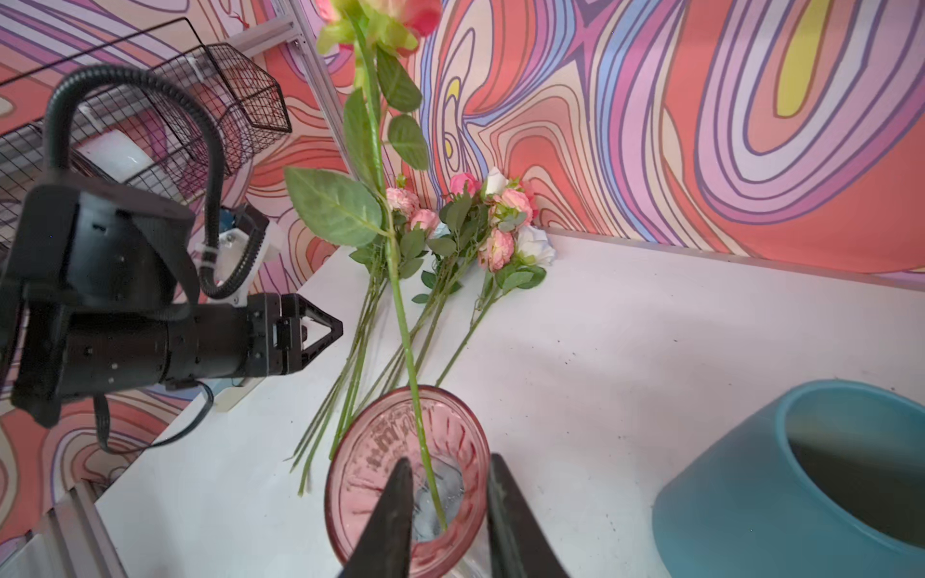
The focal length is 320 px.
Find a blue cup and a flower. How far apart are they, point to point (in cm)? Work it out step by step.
Blue cup: at (801, 498), depth: about 14.0 cm
Flower: at (496, 251), depth: about 53.3 cm
Gap in the image plane: about 15.8 cm
Depth gap = 53.3 - 14.0 = 39.3 cm
Total distance = sqrt(gap in the image plane^2 + depth gap^2) = sqrt(15.8^2 + 39.3^2) = 42.4 cm
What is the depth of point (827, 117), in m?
0.371
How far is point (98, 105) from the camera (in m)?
0.423
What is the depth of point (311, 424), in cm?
46.8
